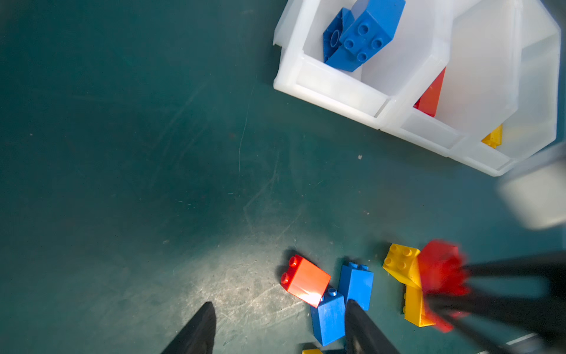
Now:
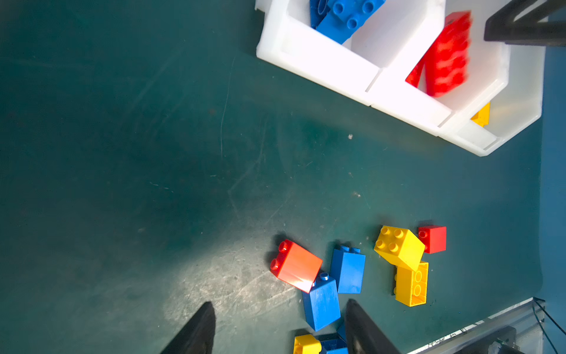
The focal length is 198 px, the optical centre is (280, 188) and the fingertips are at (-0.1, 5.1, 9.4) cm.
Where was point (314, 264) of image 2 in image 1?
[322, 279]
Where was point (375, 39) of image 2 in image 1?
[384, 69]
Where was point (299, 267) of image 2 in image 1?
[308, 282]
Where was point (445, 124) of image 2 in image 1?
[455, 145]
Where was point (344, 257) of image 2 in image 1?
[353, 273]
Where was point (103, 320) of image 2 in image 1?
[129, 323]
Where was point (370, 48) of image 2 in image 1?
[379, 79]
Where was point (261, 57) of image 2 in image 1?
[277, 88]
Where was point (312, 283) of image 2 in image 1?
[320, 298]
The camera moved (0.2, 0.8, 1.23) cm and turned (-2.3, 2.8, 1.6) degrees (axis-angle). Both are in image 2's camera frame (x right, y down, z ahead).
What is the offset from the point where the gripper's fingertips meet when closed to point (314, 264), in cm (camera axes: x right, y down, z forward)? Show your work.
Match in image 1: (322, 279)
Lens distortion: small
Corrected for the turn = (322, 279) rotated by (2.3, -2.8, -1.6) degrees = (314, 268)
Parallax in y = 268 - 264 = 4 px, too small to triangulate
Depth by eye: about 18.3 cm
Right of the camera: about 3.1 cm
Down from the camera: about 6.5 cm
Offset = (right, down, depth) - fingertips = (3.1, 6.5, 18.3) - (-0.1, 5.1, 9.4) = (3.2, 1.4, 8.9) cm
Between the fingers? no
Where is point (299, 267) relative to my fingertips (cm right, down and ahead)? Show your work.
Match in image 1: (308, 282)
Lens distortion: small
Corrected for the turn = (308, 282) rotated by (2.3, -2.8, -1.6) degrees = (300, 271)
Parallax in y = 271 - 267 = 4 px, too small to triangulate
Depth by eye: about 17.7 cm
Right of the camera: about 1.7 cm
Down from the camera: about 6.6 cm
Offset = (right, down, depth) - fingertips = (1.7, 6.6, 17.7) - (-0.1, 5.1, 9.4) = (1.8, 1.5, 8.3) cm
Between the fingers? no
